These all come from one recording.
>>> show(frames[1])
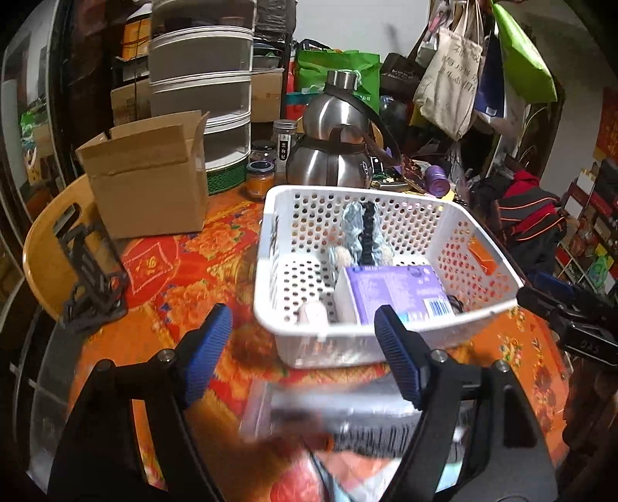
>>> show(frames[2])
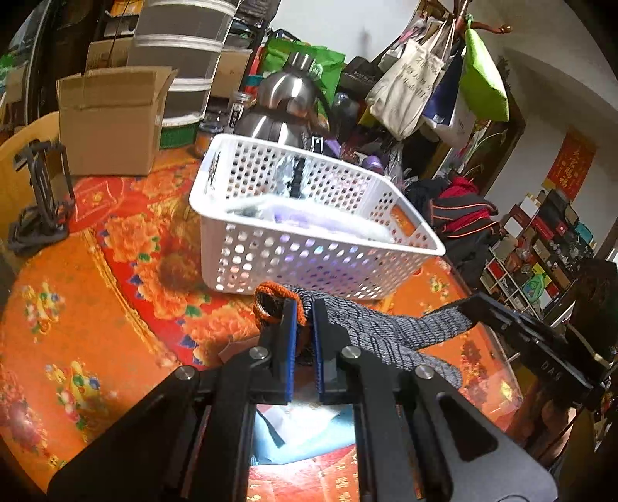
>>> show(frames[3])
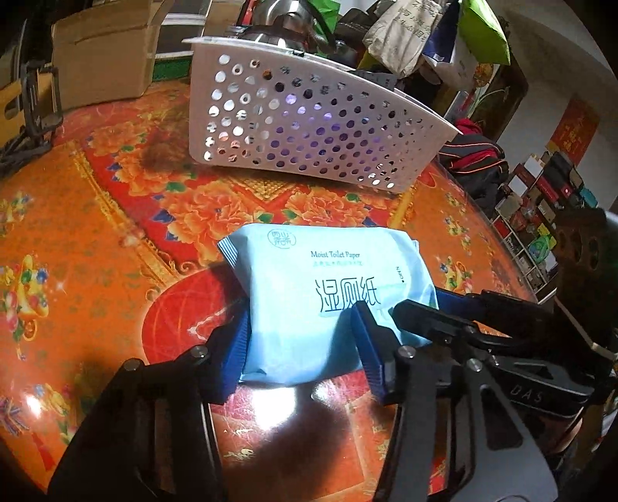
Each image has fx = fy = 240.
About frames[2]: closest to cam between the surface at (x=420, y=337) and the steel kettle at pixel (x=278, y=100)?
The surface at (x=420, y=337).
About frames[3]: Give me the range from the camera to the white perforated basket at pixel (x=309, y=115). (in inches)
Approximately 7 inches.
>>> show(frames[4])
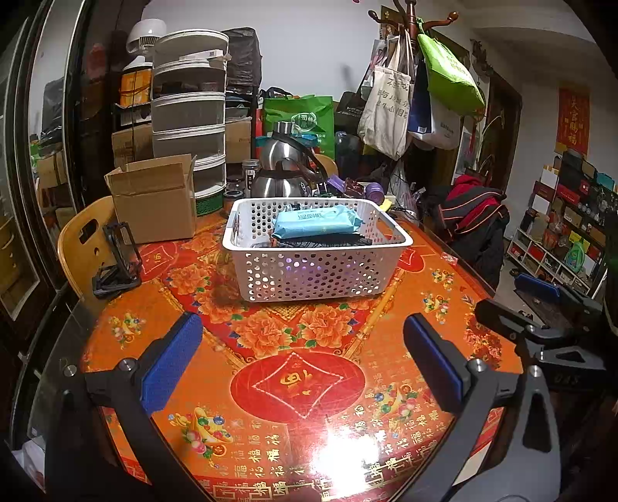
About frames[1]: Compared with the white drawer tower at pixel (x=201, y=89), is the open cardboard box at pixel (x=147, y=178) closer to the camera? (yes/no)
Yes.
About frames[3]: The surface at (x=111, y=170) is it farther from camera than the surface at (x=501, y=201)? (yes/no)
No.
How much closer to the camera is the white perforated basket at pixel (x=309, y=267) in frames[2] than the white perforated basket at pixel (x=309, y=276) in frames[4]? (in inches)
5 inches.
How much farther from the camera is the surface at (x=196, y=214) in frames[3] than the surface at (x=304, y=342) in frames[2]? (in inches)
2 inches.
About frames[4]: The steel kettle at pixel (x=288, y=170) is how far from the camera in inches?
Approximately 22 inches.
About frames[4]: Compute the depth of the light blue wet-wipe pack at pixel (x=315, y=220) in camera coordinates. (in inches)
Approximately 16 inches.
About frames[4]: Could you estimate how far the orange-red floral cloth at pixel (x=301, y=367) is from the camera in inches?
Approximately 12 inches.
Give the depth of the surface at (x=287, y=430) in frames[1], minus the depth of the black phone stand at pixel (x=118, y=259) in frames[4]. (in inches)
-7 inches.
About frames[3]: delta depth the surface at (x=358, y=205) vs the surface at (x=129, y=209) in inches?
Approximately 4 inches.
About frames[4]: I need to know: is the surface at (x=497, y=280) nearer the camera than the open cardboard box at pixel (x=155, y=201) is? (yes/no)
No.
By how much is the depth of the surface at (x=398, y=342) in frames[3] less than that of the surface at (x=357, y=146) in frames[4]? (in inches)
45 inches.
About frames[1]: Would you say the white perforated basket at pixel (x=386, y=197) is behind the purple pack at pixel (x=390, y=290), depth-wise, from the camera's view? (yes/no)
Yes.
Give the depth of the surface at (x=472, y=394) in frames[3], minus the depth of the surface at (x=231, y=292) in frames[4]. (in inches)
-15 inches.
